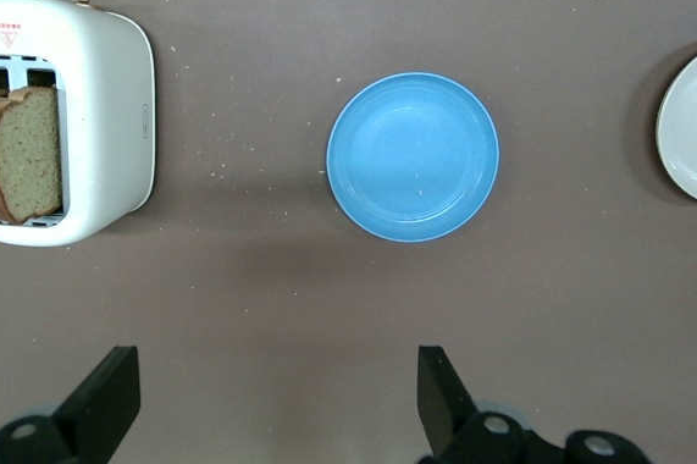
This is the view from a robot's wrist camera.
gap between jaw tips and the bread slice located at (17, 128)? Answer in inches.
12.4 in
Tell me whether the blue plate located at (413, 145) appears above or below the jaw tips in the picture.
above
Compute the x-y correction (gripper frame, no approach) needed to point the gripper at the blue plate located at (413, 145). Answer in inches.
right: 5.1 in and up: 2.5 in
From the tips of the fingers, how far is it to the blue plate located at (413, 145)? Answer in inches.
16.9 in
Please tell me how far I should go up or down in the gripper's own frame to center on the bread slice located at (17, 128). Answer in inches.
up: 3.2 in
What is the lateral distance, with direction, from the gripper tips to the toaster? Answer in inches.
left: 9.4 in
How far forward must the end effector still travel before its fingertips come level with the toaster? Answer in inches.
9.5 in
